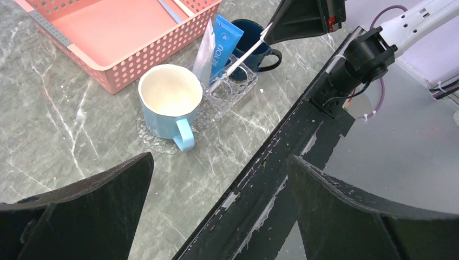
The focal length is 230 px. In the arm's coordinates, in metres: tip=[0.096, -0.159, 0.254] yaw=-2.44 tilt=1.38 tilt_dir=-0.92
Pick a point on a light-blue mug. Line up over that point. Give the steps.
Light-blue mug: at (169, 85)
Going straight down, the gripper lands at: (179, 213)
Error right in the image ≈ -0.042 m
Error up in the image ≈ 0.165 m
Image right, in the arm's axes = (cos(yaw), sin(yaw)) = (cos(-2.44), sin(-2.44)) = (-0.764, -0.645)
Image up, in the arm's axes = (-sin(yaw), cos(yaw)) = (0.645, -0.764)
Move = error right × image right + error up × image up = -0.042 × (-0.764, -0.645) + 0.165 × (0.645, -0.764) = (0.139, -0.099) m
Goal = tip + move = (0.096, -0.159) + (0.139, -0.099) = (0.235, -0.258) m
Distance to move = √(0.139² + (-0.099)²) = 0.171 m
Already lined up (within 0.02 m)? 0.171 ≥ 0.02, so no
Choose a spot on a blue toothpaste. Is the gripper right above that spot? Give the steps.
Blue toothpaste: at (228, 33)
Going straight down, the gripper lands at: (179, 213)
Error right in the image ≈ 0.031 m
Error up in the image ≈ 0.233 m
Image right, in the arm's axes = (cos(yaw), sin(yaw)) = (cos(-2.44), sin(-2.44)) = (-0.764, -0.645)
Image up, in the arm's axes = (-sin(yaw), cos(yaw)) = (0.645, -0.764)
Move = error right × image right + error up × image up = 0.031 × (-0.764, -0.645) + 0.233 × (0.645, -0.764) = (0.127, -0.198) m
Goal = tip + move = (0.096, -0.159) + (0.127, -0.198) = (0.223, -0.357) m
Distance to move = √(0.127² + (-0.198)²) = 0.235 m
Lined up (within 0.02 m)? 0.235 ≥ 0.02, so no
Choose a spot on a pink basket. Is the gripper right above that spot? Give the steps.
Pink basket: at (118, 36)
Going straight down, the gripper lands at: (179, 213)
Error right in the image ≈ -0.156 m
Error up in the image ≈ 0.323 m
Image right, in the arm's axes = (cos(yaw), sin(yaw)) = (cos(-2.44), sin(-2.44)) = (-0.764, -0.645)
Image up, in the arm's axes = (-sin(yaw), cos(yaw)) = (0.645, -0.764)
Move = error right × image right + error up × image up = -0.156 × (-0.764, -0.645) + 0.323 × (0.645, -0.764) = (0.328, -0.146) m
Goal = tip + move = (0.096, -0.159) + (0.328, -0.146) = (0.424, -0.305) m
Distance to move = √(0.328² + (-0.146)²) = 0.359 m
Lined up (within 0.02 m)? 0.359 ≥ 0.02, so no
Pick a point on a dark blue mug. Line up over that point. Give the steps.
Dark blue mug: at (252, 29)
Going straight down, the gripper lands at: (179, 213)
Error right in the image ≈ 0.097 m
Error up in the image ≈ 0.340 m
Image right, in the arm's axes = (cos(yaw), sin(yaw)) = (cos(-2.44), sin(-2.44)) = (-0.764, -0.645)
Image up, in the arm's axes = (-sin(yaw), cos(yaw)) = (0.645, -0.764)
Move = error right × image right + error up × image up = 0.097 × (-0.764, -0.645) + 0.340 × (0.645, -0.764) = (0.145, -0.322) m
Goal = tip + move = (0.096, -0.159) + (0.145, -0.322) = (0.241, -0.481) m
Distance to move = √(0.145² + (-0.322)²) = 0.353 m
Already lined up (within 0.02 m)? 0.353 ≥ 0.02, so no
